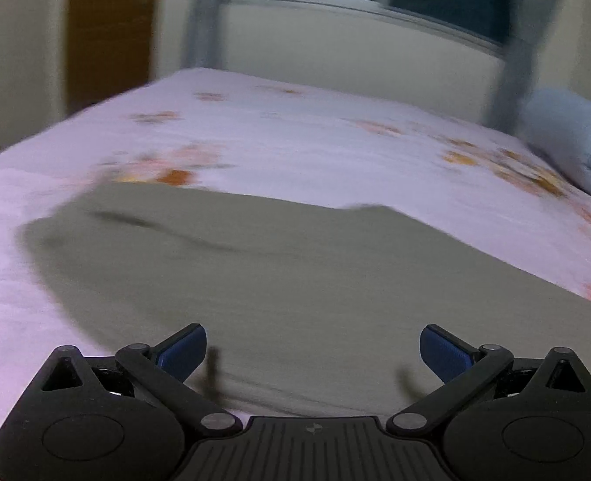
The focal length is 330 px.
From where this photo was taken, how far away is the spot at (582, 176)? 711 millimetres
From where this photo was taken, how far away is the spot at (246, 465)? 48 millimetres
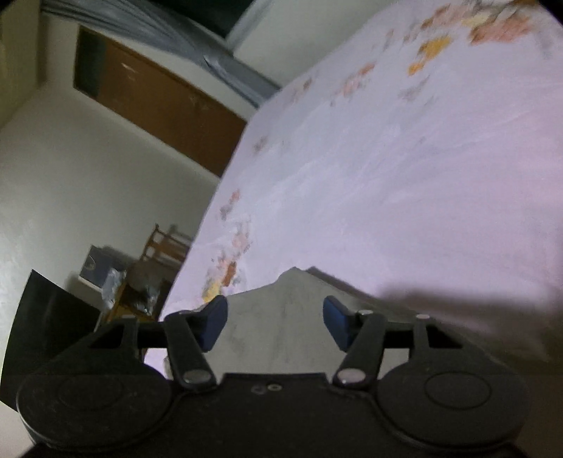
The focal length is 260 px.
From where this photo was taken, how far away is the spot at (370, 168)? 309 millimetres
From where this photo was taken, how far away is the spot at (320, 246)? 323 millimetres
